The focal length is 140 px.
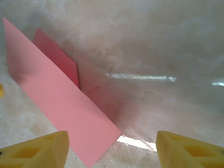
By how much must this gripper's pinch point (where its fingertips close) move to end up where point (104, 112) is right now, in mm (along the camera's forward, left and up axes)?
(68, 10, 4)

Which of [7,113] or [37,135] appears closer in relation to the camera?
[37,135]

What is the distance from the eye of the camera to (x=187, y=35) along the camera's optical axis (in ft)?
0.38

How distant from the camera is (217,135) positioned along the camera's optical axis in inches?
4.47

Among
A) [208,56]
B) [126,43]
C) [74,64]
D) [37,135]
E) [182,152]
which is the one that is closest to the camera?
[182,152]

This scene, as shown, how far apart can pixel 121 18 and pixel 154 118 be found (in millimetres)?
106

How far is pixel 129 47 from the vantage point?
0.14 meters

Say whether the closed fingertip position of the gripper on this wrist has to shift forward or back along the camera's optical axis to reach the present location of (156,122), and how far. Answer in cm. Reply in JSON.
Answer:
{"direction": "forward", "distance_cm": 4.2}

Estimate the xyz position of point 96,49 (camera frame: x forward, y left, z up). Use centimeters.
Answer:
(15.7, 1.8, 4.1)

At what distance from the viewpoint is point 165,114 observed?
5.14 inches

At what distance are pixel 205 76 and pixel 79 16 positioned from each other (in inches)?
5.81

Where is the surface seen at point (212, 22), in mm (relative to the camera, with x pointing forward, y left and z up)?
(108, -79, 50)

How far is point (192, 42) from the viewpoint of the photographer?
0.12m

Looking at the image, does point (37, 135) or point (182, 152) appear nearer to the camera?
point (182, 152)

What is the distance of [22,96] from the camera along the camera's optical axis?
0.23m

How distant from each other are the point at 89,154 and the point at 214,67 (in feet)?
0.52

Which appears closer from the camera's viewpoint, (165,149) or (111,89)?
(165,149)

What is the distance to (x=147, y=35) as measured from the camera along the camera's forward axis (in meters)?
0.13

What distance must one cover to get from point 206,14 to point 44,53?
0.19 meters

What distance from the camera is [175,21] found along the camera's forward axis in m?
0.12

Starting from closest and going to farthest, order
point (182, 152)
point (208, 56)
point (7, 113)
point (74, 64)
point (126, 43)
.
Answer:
1. point (182, 152)
2. point (208, 56)
3. point (126, 43)
4. point (74, 64)
5. point (7, 113)

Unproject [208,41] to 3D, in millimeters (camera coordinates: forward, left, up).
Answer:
(110, -78, 35)

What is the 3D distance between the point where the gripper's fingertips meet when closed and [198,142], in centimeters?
5.0

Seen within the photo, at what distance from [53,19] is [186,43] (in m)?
0.17

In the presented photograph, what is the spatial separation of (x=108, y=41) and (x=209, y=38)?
0.301 ft

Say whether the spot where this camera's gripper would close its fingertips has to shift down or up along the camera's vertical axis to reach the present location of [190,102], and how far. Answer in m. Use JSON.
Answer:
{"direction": "up", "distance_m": 0.020}

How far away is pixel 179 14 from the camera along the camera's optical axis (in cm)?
11.7
